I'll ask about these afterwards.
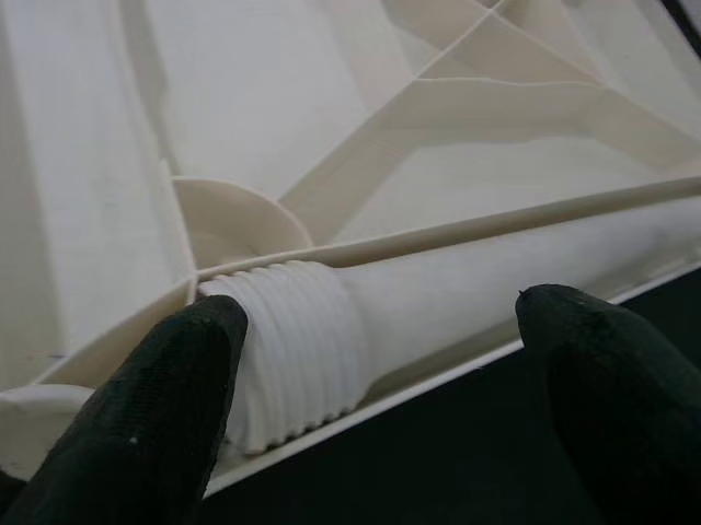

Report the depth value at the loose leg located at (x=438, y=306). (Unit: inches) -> roughly 5.3 in
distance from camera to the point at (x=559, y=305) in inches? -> roughly 3.3 in
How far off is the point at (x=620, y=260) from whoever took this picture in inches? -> roughly 7.2 in
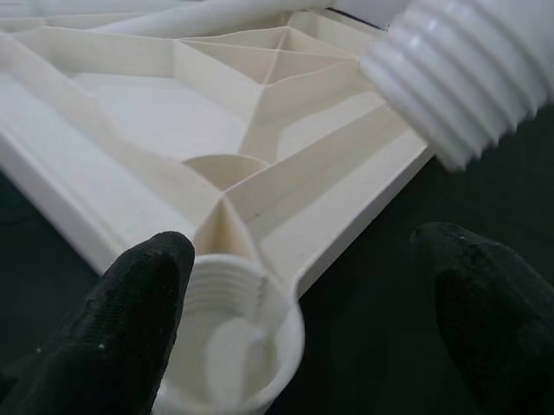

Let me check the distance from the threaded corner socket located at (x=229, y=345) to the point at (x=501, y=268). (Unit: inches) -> roughly 4.1 in
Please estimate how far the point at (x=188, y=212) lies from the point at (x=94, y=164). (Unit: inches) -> roughly 2.6 in
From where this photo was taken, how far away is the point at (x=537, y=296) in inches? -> roughly 2.5 in
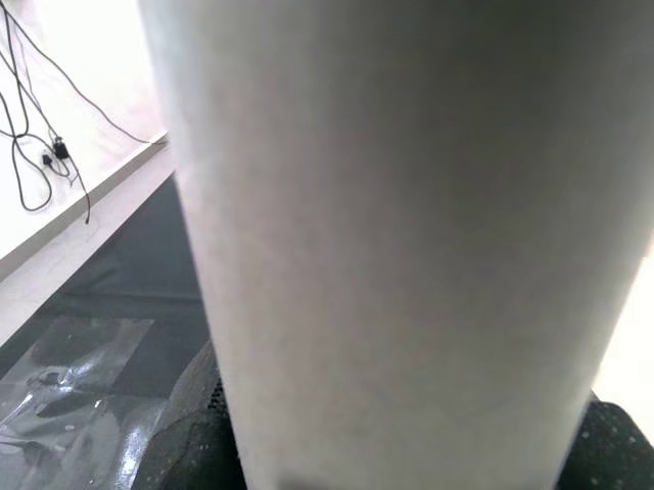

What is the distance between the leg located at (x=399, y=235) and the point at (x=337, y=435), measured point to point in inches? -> roughly 1.3 in
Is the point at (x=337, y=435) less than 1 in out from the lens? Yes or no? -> no
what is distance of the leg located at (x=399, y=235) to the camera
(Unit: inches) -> roughly 2.0 in
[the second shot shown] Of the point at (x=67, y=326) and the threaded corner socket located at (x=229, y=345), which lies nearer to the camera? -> the point at (x=67, y=326)
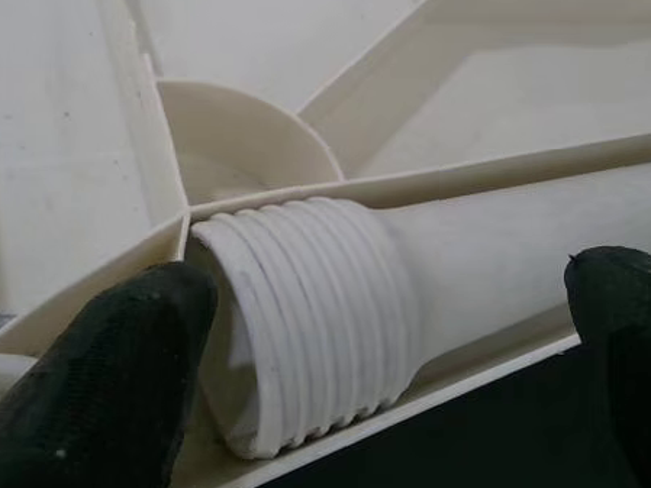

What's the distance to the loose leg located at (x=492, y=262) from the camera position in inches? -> roughly 5.1 in
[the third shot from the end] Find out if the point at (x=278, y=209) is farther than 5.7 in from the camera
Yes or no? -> yes
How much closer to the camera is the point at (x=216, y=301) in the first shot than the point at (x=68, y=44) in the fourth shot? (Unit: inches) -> 2.5 in
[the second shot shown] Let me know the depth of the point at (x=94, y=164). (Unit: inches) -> roughly 7.7 in
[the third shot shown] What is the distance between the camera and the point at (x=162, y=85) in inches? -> roughly 2.1 in
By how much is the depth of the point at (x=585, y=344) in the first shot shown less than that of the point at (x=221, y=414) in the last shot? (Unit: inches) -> 1.5 in
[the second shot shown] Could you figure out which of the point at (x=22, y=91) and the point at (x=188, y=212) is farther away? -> the point at (x=22, y=91)
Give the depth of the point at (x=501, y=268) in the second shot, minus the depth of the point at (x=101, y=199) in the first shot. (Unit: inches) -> -2.5 in
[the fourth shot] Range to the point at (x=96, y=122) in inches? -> roughly 5.9 in
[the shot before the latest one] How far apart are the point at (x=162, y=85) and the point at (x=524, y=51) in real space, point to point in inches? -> roughly 1.7 in
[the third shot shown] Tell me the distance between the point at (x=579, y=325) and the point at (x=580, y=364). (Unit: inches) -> roughly 0.3 in
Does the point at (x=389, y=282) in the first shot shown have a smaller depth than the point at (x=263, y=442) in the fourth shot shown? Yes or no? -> no
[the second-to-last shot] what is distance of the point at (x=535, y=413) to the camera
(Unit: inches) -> roughly 2.4 in
